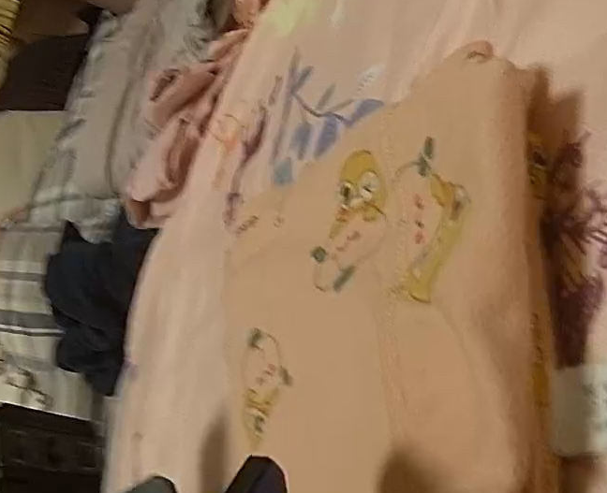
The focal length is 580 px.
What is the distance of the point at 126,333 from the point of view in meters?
0.777

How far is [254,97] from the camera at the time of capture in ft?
1.651

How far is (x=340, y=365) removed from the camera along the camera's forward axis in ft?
0.563

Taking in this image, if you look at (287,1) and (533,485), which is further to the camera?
(287,1)

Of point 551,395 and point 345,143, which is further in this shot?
point 345,143

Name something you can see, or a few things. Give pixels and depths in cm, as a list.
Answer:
- white care label (600,403): 10.7 cm

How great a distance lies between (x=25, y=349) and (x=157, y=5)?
29.04 inches

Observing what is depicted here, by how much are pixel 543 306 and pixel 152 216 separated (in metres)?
0.709

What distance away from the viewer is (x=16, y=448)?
25.2 centimetres

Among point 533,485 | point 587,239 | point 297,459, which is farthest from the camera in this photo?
point 297,459

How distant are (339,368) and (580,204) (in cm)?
8.5

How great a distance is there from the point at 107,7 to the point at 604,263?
70.57 inches

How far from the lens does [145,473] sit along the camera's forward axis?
0.535 metres

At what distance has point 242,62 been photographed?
1.720 feet

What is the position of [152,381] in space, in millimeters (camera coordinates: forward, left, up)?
(585, 165, -135)

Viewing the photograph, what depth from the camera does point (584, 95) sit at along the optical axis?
13.9 cm

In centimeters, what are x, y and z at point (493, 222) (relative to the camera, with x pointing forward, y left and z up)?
(12.1, -4.1, 0.6)

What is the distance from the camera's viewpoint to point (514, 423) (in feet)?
0.351
